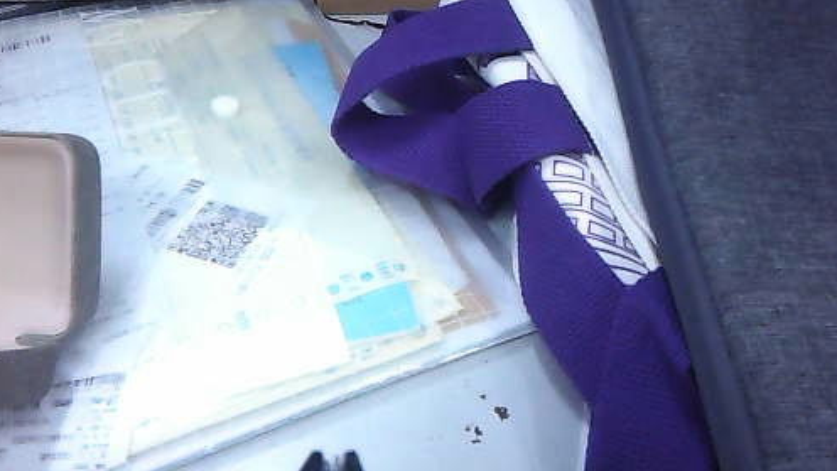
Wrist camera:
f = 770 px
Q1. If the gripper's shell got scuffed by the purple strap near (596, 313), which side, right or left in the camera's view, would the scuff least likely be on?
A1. left

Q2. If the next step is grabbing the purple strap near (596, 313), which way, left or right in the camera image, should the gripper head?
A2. right

